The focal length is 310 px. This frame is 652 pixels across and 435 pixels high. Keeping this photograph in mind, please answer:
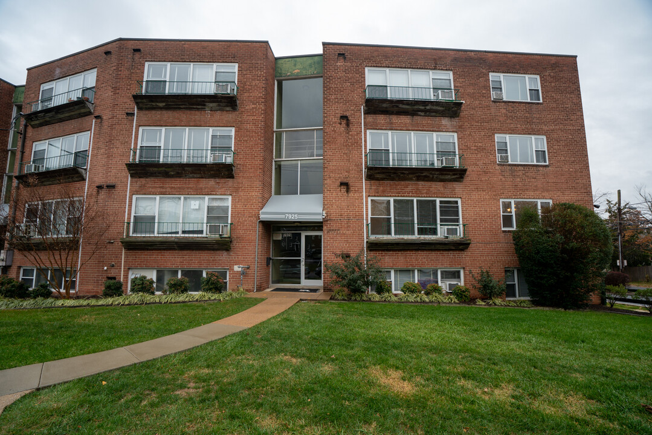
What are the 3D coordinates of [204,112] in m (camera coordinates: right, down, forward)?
(-5.53, -4.80, 14.28)

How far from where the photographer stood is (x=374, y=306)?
9859 mm

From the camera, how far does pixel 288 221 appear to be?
47.0 ft

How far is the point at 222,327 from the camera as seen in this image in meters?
6.97

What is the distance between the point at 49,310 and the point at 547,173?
64.3 ft

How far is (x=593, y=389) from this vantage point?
396 centimetres

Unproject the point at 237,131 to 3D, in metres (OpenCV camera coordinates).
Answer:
(-3.97, -3.87, 14.10)

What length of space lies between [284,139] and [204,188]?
4521 mm

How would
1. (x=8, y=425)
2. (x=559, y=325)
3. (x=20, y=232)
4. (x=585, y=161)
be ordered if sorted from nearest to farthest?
(x=8, y=425), (x=559, y=325), (x=20, y=232), (x=585, y=161)

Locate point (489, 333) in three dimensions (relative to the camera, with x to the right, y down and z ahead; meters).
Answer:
(3.47, 2.46, 6.63)

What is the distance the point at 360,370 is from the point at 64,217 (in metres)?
13.2

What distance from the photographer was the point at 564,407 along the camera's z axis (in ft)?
11.5

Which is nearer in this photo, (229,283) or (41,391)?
(41,391)

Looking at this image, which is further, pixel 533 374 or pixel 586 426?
pixel 533 374

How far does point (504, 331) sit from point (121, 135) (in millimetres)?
16291

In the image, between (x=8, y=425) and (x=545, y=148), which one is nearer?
(x=8, y=425)

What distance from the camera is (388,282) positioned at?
12.6 m

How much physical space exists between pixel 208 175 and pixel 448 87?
1175 cm

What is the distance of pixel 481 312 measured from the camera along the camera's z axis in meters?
9.51

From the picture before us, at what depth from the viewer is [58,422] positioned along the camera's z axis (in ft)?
10.1

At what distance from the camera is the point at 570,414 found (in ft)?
11.0

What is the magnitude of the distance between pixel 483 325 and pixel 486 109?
36.5 feet

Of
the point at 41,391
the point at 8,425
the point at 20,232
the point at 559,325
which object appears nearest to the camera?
the point at 8,425
